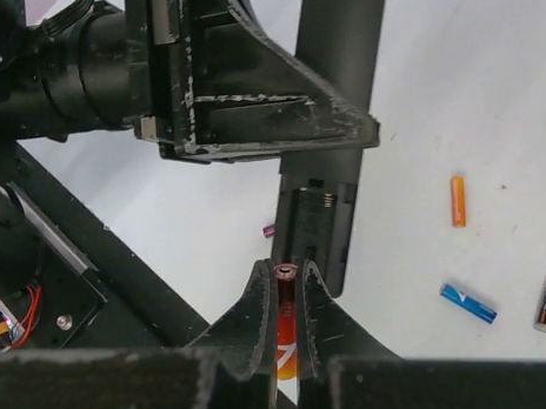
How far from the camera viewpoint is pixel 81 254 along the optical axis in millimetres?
471

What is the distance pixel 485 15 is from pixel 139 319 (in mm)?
433

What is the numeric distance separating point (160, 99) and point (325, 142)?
0.075 meters

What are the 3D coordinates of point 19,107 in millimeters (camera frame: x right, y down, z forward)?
(-131, -50, 243)

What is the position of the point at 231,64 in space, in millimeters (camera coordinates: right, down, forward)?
(-19, -63, 210)

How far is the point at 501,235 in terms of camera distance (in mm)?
361

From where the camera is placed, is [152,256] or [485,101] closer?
[485,101]

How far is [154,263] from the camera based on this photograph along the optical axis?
0.439 m

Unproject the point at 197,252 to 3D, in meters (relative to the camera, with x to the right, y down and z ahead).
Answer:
(-0.070, 0.045, 0.431)

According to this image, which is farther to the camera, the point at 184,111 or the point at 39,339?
the point at 39,339

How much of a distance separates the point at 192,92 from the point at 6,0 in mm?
105

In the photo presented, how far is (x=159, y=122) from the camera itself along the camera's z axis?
20.1 cm

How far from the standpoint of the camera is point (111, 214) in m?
0.473

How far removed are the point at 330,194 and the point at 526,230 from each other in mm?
232

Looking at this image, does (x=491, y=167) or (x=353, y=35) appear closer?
(x=353, y=35)

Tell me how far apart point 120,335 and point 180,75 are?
0.963ft

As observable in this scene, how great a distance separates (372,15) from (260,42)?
0.052 metres

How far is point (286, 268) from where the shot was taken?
0.447 ft

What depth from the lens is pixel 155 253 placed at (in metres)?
0.443

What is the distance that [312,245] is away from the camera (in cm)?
21.4

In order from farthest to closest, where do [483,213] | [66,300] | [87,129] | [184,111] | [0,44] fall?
[66,300], [483,213], [87,129], [0,44], [184,111]

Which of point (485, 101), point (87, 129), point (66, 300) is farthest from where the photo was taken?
point (66, 300)

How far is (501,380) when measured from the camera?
0.032 metres
